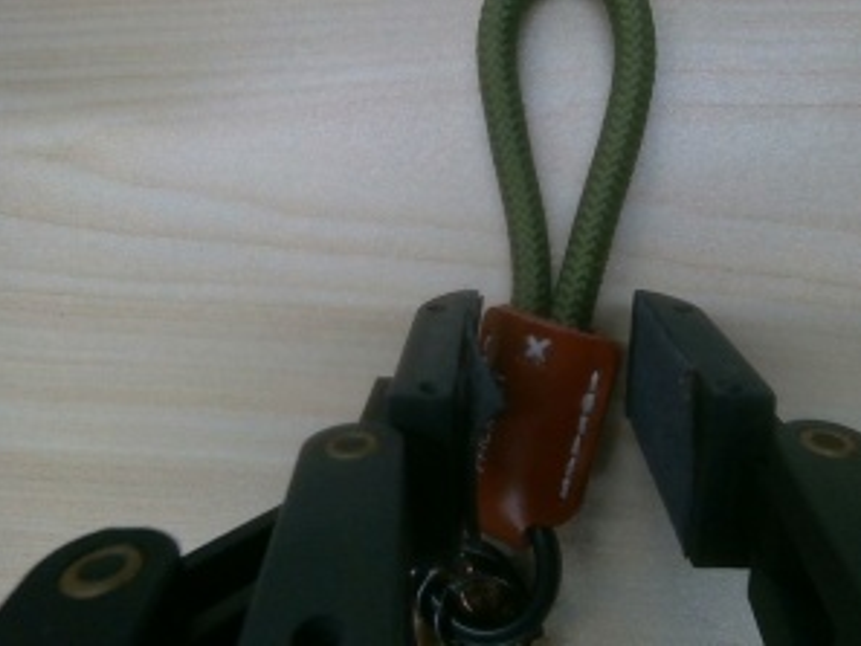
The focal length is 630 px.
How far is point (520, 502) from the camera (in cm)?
8.8
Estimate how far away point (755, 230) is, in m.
0.111
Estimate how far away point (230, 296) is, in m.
0.125
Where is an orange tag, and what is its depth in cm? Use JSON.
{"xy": [552, 363], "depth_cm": 8.6}
